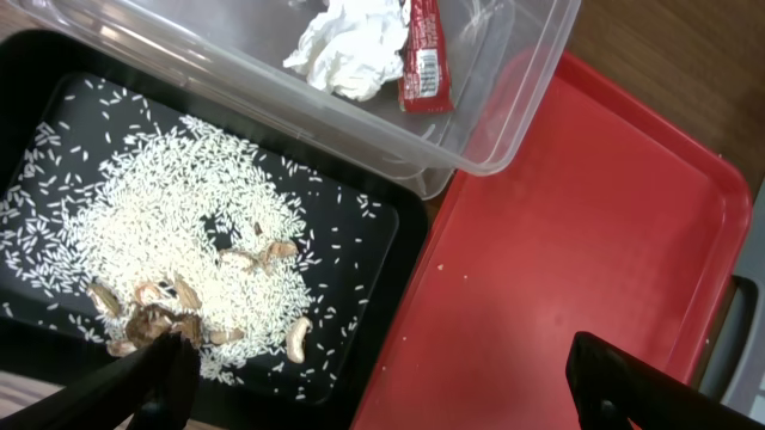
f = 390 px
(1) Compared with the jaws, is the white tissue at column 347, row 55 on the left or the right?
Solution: Left
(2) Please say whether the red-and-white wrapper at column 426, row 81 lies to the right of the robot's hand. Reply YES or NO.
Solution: YES
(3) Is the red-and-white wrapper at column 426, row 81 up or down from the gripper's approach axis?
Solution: Up
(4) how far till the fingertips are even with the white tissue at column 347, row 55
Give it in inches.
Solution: 8.3 in
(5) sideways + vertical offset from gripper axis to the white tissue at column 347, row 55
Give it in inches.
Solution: Left 0.9 in, up 2.2 in
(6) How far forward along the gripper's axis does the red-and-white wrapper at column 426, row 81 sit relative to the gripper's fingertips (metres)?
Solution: 0.224 m
